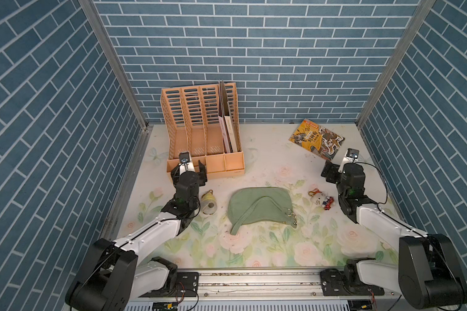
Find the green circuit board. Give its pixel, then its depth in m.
(161, 307), 0.733 m
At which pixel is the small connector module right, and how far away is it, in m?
(361, 310), 0.717 m
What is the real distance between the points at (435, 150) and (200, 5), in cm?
97.3
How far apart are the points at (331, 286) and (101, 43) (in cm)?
121.9
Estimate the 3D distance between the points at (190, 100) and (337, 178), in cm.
71.2
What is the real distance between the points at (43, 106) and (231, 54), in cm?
66.8
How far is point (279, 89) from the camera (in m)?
1.106
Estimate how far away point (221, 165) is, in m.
1.004
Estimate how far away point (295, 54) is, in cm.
96.4
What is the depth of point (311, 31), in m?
0.889
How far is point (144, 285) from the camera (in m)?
0.540
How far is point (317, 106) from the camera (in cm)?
118.4
